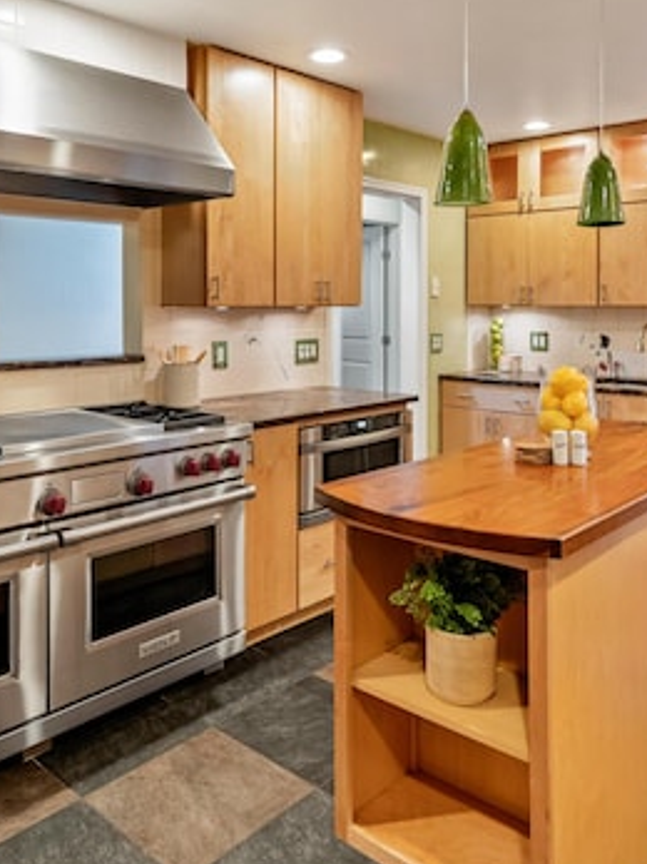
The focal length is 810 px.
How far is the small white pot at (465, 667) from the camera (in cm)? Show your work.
Edge pixels: (460, 633), (460, 706)
Actual span ≈ 15.2 cm
Span in pixels = 706 − 633 = 73 px
Distance = focal length × actual span ÷ span in pixels = 810 × 15.2 ÷ 73 = 168.7 cm
